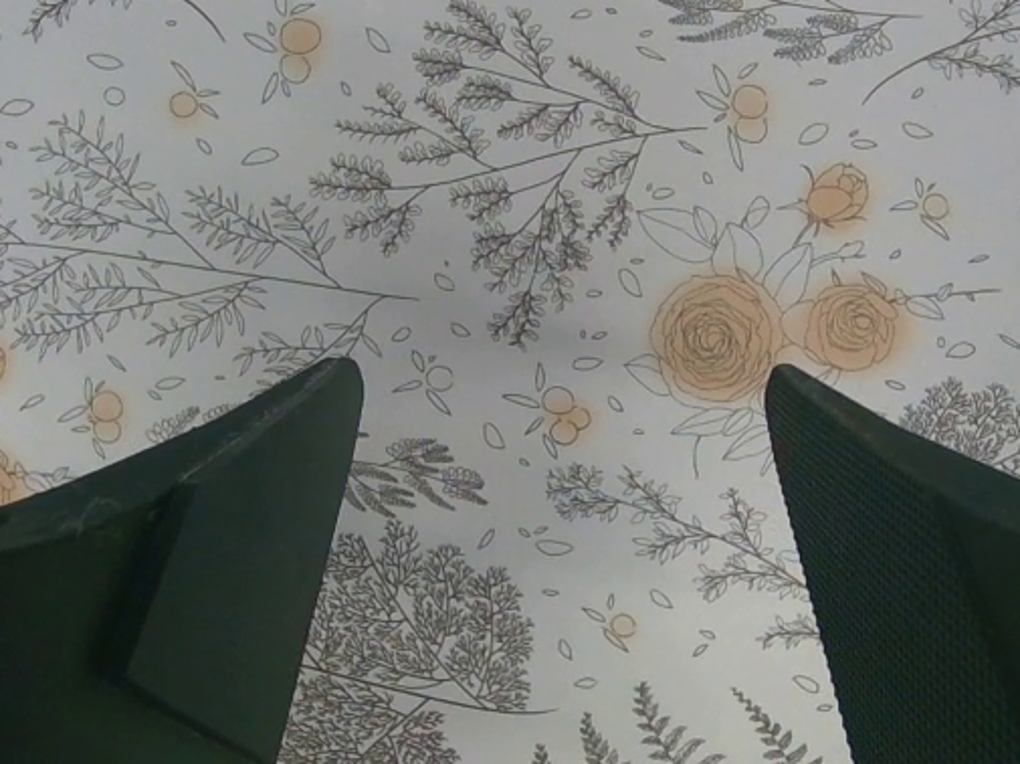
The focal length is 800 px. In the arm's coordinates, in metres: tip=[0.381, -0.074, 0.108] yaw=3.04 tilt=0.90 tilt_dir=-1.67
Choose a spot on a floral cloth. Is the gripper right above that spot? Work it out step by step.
Floral cloth: pixel (572, 112)
Where the gripper would land: (561, 352)
Gap right in the picture ≈ 0.003 m
Gap up in the picture ≈ 0.073 m
Picture right, in the arm's axes = (cos(yaw), sin(yaw)) = (cos(3.04), sin(3.04)) = (-0.995, 0.101)
Picture up, in the arm's axes = (-sin(yaw), cos(yaw)) = (-0.101, -0.995)
Move = gap right × picture right + gap up × picture up = 0.003 × (-0.995, 0.101) + 0.073 × (-0.101, -0.995) = (-0.010, -0.072) m
Target = tip + move = (0.381, -0.074) + (-0.010, -0.072) = (0.371, -0.146) m
Length of the move = √((-0.010)² + (-0.072)²) = 0.073 m
Lined up (within 0.02 m)? 0.073 ≥ 0.02, so no
